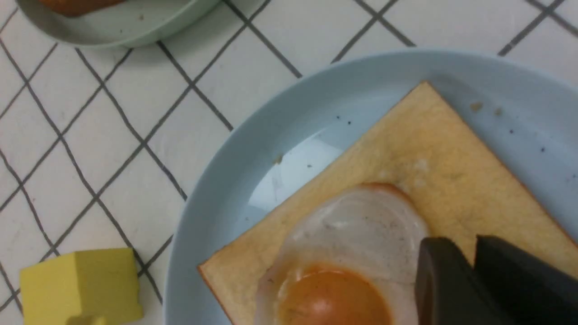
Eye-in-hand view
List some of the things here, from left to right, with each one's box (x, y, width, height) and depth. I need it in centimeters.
1. light green bowl: [17, 0, 202, 49], 22.7 cm
2. yellow cube: [20, 248, 123, 77], 18.3 cm
3. light blue plate: [164, 49, 414, 276], 14.8 cm
4. brown food item: [199, 83, 379, 242], 14.7 cm
5. fried egg: [255, 184, 173, 141], 14.6 cm

